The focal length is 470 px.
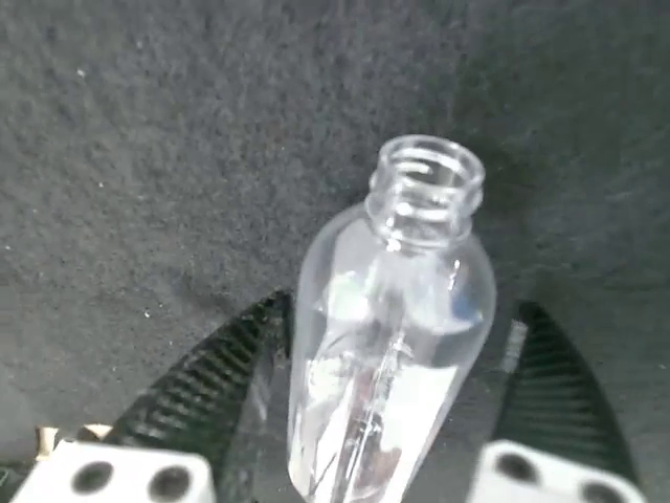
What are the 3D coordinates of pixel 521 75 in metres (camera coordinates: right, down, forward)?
(0.036, -0.032, 0.088)

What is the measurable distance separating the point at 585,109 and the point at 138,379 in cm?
17.7

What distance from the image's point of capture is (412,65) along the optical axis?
9.1cm

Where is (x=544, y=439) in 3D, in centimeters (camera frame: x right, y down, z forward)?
(3.7, 3.3, 8.2)

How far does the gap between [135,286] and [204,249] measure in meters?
0.034

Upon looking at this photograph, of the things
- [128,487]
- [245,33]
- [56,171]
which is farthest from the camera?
[56,171]

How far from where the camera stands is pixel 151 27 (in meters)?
0.098

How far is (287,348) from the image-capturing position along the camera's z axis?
12.5 cm

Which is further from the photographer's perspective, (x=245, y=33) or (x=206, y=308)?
(x=206, y=308)

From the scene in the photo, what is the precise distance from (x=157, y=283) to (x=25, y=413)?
0.485ft

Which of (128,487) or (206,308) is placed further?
(206,308)

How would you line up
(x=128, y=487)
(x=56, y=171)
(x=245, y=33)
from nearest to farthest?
(x=128, y=487) < (x=245, y=33) < (x=56, y=171)

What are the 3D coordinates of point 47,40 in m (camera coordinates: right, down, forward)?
(-0.062, -0.046, 0.106)

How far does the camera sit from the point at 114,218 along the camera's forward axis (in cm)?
13.6

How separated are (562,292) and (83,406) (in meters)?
0.203

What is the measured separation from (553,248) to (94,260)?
131mm

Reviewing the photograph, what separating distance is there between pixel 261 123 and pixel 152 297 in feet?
0.254

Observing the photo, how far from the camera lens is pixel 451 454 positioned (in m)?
0.173

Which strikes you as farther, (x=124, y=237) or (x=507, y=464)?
(x=124, y=237)

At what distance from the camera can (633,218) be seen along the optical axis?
0.332 feet

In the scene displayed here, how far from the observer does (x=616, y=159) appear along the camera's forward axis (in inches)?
3.71

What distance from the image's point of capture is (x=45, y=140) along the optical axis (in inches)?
4.88

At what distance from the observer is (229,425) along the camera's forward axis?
8.8 centimetres
